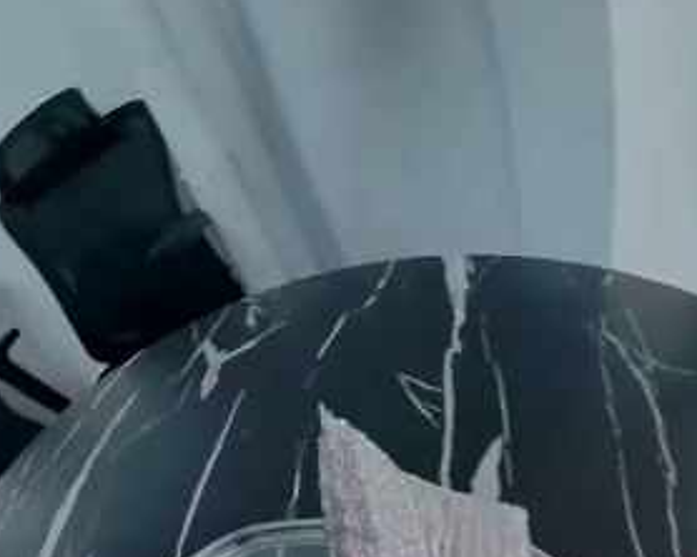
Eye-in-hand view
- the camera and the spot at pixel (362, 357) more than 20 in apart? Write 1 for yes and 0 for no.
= 0
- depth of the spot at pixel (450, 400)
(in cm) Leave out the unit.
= 19.2
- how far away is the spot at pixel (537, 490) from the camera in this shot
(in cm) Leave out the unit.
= 13.0
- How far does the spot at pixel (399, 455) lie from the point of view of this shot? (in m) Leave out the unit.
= 0.172
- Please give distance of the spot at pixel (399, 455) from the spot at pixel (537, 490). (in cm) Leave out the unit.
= 7.1
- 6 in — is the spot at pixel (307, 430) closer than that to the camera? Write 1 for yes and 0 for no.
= 0
